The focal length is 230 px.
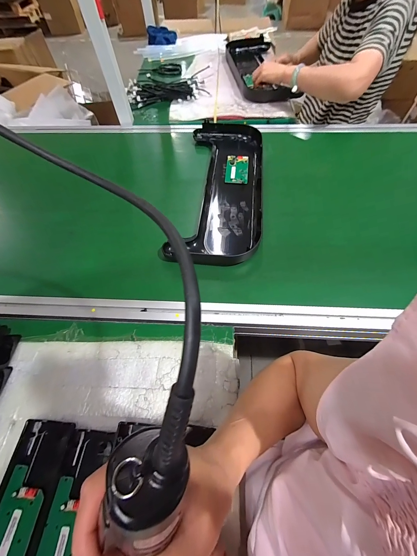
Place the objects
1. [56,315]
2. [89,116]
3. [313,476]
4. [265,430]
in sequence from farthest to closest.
[89,116] > [56,315] > [265,430] > [313,476]

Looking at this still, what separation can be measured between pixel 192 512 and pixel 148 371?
264 millimetres

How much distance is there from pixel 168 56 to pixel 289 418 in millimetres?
1466

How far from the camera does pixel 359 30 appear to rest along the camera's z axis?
694mm

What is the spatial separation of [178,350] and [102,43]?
809 millimetres

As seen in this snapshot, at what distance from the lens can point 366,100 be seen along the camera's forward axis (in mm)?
810

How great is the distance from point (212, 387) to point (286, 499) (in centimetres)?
18.3

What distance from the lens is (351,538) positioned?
0.137m

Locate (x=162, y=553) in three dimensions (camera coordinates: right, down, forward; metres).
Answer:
(-0.024, 0.145, 0.121)

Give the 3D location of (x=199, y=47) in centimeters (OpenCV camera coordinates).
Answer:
(-4.3, -108.4, 107.5)

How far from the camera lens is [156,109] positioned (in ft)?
2.728

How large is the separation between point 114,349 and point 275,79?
3.059 ft

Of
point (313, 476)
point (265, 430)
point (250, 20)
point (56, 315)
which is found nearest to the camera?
point (313, 476)

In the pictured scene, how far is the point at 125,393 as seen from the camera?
0.370 meters

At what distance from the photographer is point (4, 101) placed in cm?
125.9

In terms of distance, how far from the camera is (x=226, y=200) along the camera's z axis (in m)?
0.584

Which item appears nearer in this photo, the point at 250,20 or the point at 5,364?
the point at 5,364

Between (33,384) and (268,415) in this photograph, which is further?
(33,384)

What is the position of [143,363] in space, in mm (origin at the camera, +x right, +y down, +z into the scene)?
(-111, 146, 393)

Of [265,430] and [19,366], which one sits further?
[19,366]

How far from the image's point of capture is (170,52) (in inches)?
42.25

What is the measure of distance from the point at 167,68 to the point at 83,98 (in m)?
1.173

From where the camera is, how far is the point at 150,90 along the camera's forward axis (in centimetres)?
84.6
